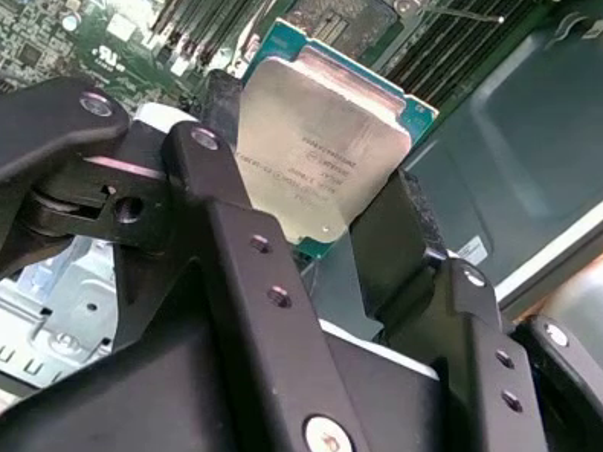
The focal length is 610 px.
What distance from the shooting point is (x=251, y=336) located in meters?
0.07

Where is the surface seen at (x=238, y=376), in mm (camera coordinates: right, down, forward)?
(-7, 17, 69)

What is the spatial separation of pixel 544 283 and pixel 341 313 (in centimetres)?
13.5

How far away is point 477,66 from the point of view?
34.5cm

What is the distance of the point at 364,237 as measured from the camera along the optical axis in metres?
0.15

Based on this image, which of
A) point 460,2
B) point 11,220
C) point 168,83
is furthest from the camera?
point 168,83

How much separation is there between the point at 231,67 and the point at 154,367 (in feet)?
0.97

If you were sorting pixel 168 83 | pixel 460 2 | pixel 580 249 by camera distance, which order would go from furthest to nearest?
pixel 168 83, pixel 460 2, pixel 580 249

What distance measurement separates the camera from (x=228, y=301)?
0.08 meters

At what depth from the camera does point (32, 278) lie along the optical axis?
0.35 m

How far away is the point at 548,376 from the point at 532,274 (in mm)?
139

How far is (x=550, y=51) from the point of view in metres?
0.32

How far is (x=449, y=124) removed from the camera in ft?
1.20

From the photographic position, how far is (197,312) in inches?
3.23

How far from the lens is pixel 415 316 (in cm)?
12.3

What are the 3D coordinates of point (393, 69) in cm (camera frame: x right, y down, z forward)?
(5.2, -9.0, 34.6)

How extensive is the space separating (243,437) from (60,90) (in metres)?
0.07

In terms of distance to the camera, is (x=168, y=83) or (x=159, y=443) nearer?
(x=159, y=443)

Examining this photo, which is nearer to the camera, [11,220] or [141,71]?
[11,220]

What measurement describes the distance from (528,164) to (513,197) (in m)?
0.02

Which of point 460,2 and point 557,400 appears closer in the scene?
point 557,400

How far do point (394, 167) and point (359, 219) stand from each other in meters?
0.02

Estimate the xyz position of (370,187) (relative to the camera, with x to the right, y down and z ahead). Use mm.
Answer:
(17, -10, 157)
